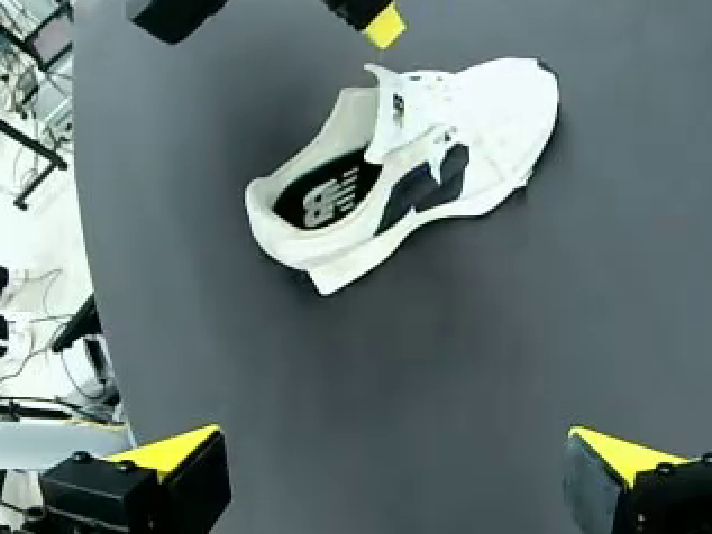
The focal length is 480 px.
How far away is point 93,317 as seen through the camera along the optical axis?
0.93m

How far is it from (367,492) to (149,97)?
22.14 inches

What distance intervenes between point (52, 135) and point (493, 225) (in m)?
2.16

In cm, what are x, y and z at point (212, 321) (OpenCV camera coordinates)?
(-14.3, 5.4, 45.2)

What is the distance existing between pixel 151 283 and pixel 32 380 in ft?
5.22

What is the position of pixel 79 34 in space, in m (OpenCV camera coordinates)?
(-0.557, -0.452, 0.735)

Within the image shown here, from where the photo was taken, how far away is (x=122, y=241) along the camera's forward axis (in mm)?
522

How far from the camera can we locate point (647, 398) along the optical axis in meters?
0.32

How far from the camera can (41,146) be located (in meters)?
1.66

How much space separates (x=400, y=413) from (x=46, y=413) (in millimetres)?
1094

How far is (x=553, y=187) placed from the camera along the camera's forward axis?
38.5cm

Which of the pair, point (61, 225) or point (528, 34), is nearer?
point (528, 34)

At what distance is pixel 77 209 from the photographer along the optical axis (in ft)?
5.47

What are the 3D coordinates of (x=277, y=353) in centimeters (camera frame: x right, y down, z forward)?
(-7.2, 7.8, 42.1)

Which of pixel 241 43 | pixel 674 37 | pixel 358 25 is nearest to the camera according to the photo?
pixel 358 25

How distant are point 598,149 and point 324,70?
0.997ft

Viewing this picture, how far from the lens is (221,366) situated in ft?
1.43

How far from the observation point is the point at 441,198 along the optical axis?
14.82 inches

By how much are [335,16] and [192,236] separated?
0.31 metres

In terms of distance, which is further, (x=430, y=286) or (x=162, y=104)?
(x=162, y=104)

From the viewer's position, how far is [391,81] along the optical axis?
0.33 metres

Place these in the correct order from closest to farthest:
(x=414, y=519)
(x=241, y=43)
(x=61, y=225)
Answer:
1. (x=414, y=519)
2. (x=241, y=43)
3. (x=61, y=225)
